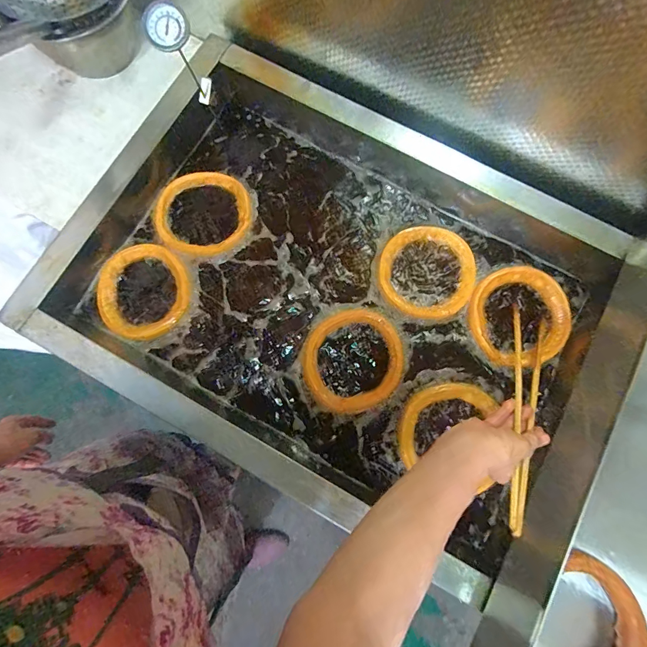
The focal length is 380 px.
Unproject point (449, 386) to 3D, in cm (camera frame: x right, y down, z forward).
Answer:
(19.8, 9.9, 58.9)

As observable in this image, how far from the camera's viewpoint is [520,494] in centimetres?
42.6

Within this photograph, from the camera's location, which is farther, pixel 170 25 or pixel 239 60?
pixel 239 60

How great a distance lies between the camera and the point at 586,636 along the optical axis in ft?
1.511

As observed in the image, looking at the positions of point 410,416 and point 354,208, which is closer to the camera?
point 410,416

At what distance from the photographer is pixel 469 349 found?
614mm

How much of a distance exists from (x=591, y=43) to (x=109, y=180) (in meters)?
0.658

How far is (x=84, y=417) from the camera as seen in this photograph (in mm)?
1340

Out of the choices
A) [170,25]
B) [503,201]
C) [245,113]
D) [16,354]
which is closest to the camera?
[170,25]

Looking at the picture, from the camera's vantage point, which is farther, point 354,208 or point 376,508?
point 354,208

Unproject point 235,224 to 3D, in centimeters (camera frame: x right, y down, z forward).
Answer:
(-15.2, -17.2, 65.4)

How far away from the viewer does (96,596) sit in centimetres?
23.9

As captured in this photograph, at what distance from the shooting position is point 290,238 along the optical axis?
2.146ft

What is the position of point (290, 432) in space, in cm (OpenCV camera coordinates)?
(-5.1, 17.0, 58.4)

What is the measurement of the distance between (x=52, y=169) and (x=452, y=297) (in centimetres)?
71.9

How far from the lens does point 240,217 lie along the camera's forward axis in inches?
25.50

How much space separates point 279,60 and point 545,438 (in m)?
0.715

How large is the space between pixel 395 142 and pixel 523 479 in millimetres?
528

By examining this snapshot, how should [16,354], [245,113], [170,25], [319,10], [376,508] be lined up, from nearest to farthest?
[376,508] < [170,25] < [319,10] < [245,113] < [16,354]

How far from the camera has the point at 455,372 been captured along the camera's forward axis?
60.3 cm

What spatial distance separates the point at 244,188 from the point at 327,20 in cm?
27.6

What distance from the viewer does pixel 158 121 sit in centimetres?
62.6

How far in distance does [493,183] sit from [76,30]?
2.266 feet
